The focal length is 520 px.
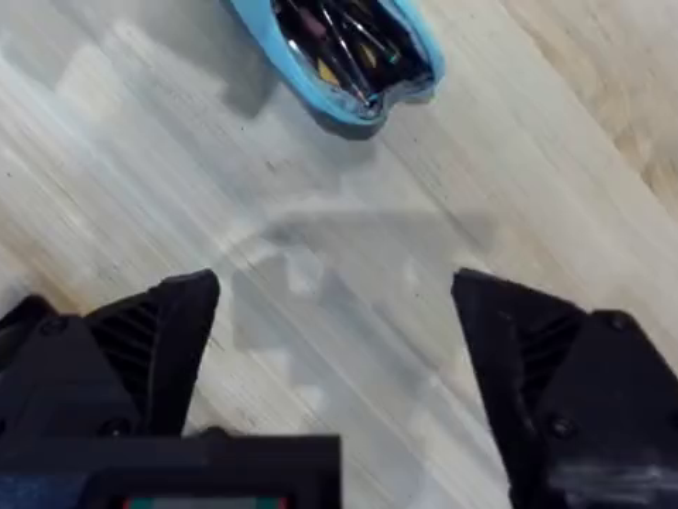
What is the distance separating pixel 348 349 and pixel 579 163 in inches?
9.21

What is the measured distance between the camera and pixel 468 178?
40.2 cm

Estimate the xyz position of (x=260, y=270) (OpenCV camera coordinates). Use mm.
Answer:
(-61, 13, 402)

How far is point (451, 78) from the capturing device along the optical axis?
391 millimetres

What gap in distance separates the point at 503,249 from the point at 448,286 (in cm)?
5.2

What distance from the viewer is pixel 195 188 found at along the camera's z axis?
1.283ft

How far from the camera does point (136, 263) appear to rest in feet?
1.297

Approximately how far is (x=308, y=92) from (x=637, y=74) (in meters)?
0.270

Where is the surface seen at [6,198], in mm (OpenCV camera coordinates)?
(-250, -42, 384)

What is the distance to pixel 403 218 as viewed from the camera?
0.403 m

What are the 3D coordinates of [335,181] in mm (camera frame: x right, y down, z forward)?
(-3, -56, 397)

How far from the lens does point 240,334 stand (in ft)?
1.336

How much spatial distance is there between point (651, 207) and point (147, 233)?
0.397 metres

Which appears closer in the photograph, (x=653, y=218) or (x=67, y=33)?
(x=67, y=33)

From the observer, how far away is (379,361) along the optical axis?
416 millimetres

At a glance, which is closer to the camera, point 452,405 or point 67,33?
point 67,33

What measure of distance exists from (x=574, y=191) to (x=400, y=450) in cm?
25.1

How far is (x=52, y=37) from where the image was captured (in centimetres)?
37.2

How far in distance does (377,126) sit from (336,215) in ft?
0.245

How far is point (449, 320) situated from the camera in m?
0.415

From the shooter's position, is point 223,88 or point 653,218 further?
point 653,218
